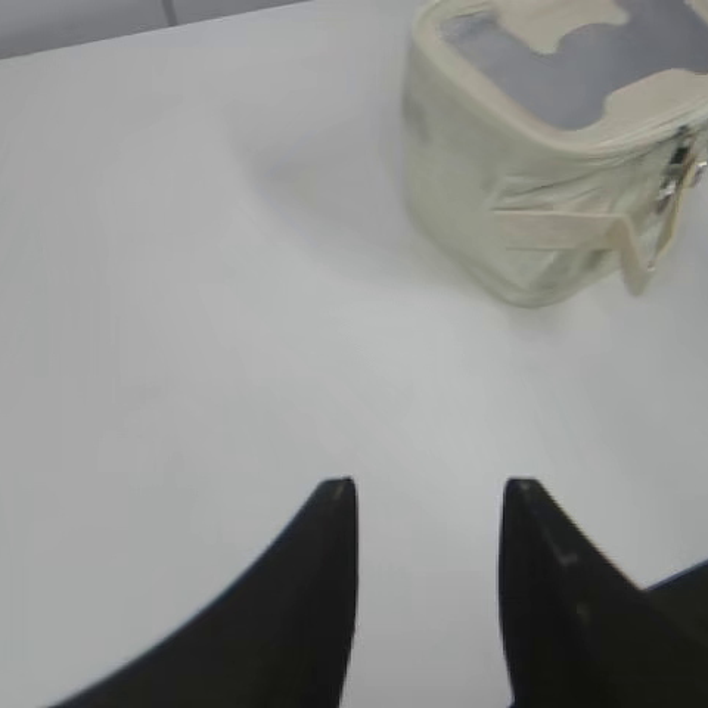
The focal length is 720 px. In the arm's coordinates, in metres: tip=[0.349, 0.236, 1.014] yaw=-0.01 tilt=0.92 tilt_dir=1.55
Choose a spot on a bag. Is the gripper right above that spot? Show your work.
Bag: pixel (567, 118)
Going straight down, the gripper lands at: (408, 697)
Gap right in the picture ~ 0.074 m
Gap up in the picture ~ 0.251 m
Picture right, in the arm's axes = (cos(yaw), sin(yaw)) = (cos(-0.01), sin(-0.01)) = (1.000, -0.010)
Picture up, in the arm's axes = (-sin(yaw), cos(yaw)) = (0.010, 1.000)
Move = gap right * picture right + gap up * picture up = 0.074 * (1.000, -0.010) + 0.251 * (0.010, 1.000) = (0.077, 0.250) m
Goal = tip + move = (0.349, 0.236) + (0.077, 0.250) = (0.426, 0.486) m
Distance to move = sqrt(0.077**2 + 0.250**2) = 0.262 m
Lined up (within 0.02 m)? 0.262 >= 0.02, so no
